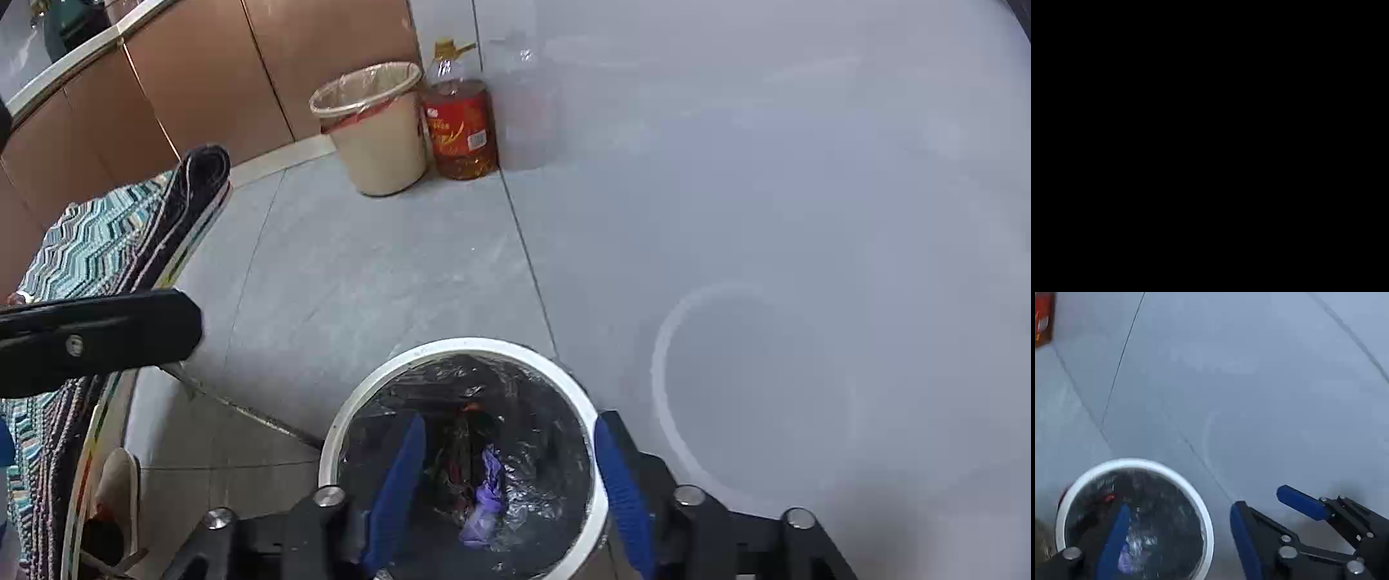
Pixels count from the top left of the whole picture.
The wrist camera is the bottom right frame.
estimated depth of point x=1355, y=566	73 millimetres
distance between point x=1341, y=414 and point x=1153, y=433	352 millimetres
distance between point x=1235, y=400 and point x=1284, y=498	141 millimetres
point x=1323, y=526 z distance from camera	285 millimetres
